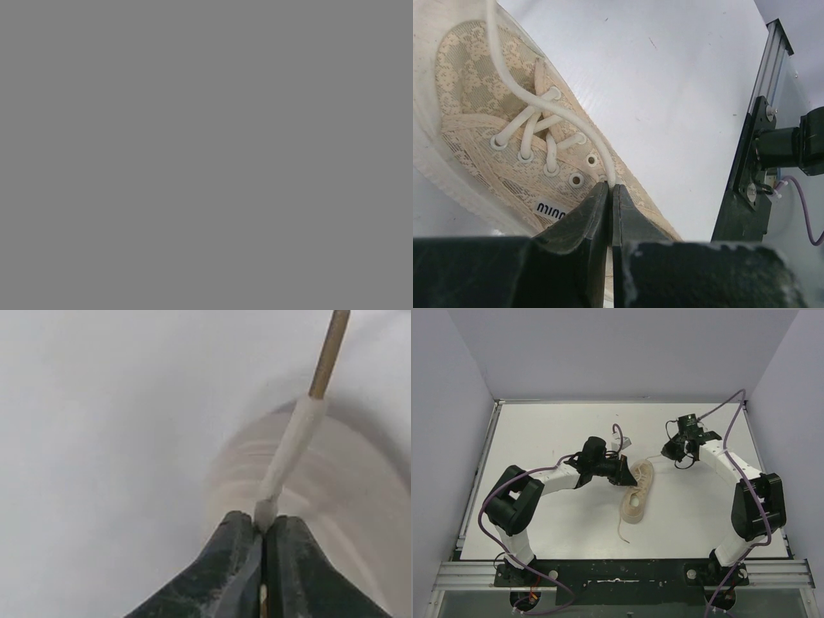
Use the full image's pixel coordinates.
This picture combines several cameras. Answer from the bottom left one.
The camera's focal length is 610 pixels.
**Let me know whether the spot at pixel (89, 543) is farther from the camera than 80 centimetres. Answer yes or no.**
no

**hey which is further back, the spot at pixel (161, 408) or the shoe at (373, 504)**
the spot at pixel (161, 408)

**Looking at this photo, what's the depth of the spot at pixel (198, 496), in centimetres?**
about 31.3 centimetres

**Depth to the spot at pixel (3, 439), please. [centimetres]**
about 39.7 centimetres

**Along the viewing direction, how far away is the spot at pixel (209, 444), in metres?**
about 0.293 metres

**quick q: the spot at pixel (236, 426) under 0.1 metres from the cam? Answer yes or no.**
no

